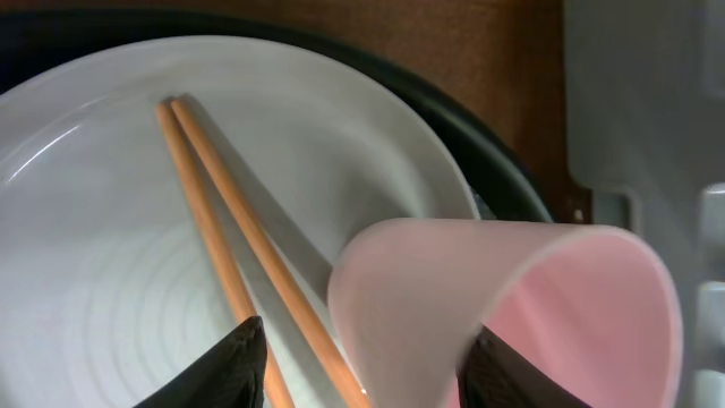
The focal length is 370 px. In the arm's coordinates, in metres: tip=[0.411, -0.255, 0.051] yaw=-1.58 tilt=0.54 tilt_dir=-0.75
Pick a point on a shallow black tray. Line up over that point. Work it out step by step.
Shallow black tray: pixel (49, 37)
Spot straight below the gripper: (359, 335)
Gap right in the picture: about -0.074 m
Gap up in the picture: about 0.077 m
Picture right, in the arm's axes = (cos(yaw), sin(yaw)) = (cos(-1.58), sin(-1.58)) = (-0.009, -1.000)
Picture up, in the arm's axes = (-sin(yaw), cos(yaw)) = (1.000, -0.009)
Move = gap right * picture right + gap up * picture up = -0.074 * (-0.009, -1.000) + 0.077 * (1.000, -0.009) = (0.078, 0.073) m
Goal = tip + move = (0.411, -0.255) + (0.078, 0.073) = (0.489, -0.182) m
Distance to move = sqrt(0.078^2 + 0.073^2) = 0.107 m
Lined up before moving (within 0.02 m)? 0.107 >= 0.02, so no
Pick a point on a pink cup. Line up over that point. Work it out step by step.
Pink cup: pixel (564, 285)
Spot straight below the gripper: (359, 335)
Gap right in the picture: about 0.054 m
Gap up in the picture: about 0.012 m
Picture right, in the arm's axes = (cos(yaw), sin(yaw)) = (cos(-1.58), sin(-1.58)) = (-0.009, -1.000)
Picture up, in the arm's axes = (-sin(yaw), cos(yaw)) = (1.000, -0.009)
Move = gap right * picture right + gap up * picture up = 0.054 * (-0.009, -1.000) + 0.012 * (1.000, -0.009) = (0.012, -0.054) m
Goal = tip + move = (0.411, -0.255) + (0.012, -0.054) = (0.423, -0.309) m
Distance to move = sqrt(0.012^2 + (-0.054)^2) = 0.055 m
Lined up before moving (within 0.02 m)? 0.055 >= 0.02, so no
